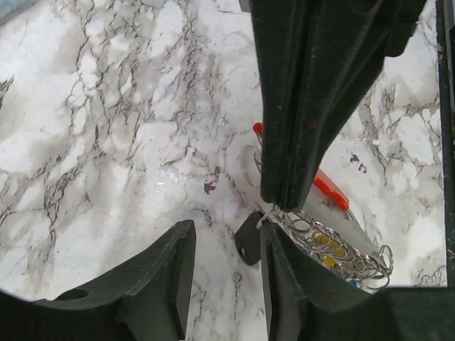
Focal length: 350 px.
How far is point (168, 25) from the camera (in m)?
0.319
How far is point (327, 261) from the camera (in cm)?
24.2
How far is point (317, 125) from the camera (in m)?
0.118
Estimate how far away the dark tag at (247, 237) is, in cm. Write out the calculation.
Real size: about 3.5 cm
Edge pixels: (246, 262), (249, 215)
Size in the image = sqrt((249 - 246)^2 + (262 - 215)^2) = 47 px
Depth = focal length * real size / size in the image = 350 * 3.5 / 47 = 26.1 cm
